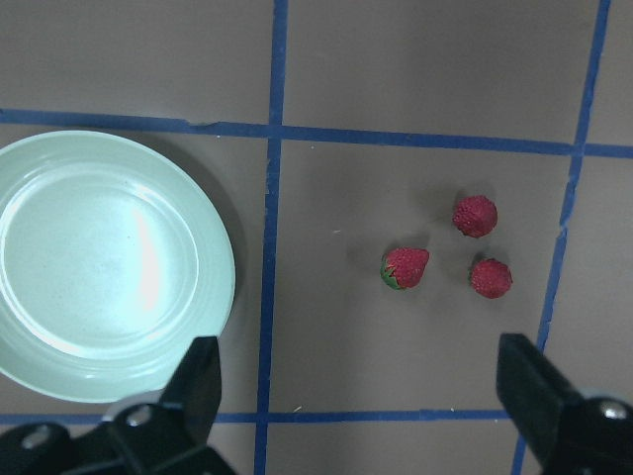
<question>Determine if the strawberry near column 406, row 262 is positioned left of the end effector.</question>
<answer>No</answer>
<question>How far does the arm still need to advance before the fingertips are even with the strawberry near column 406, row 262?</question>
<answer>Approximately 19.1 cm</answer>
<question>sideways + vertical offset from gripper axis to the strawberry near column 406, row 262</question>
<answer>Right by 4.6 cm, down by 2.1 cm</answer>
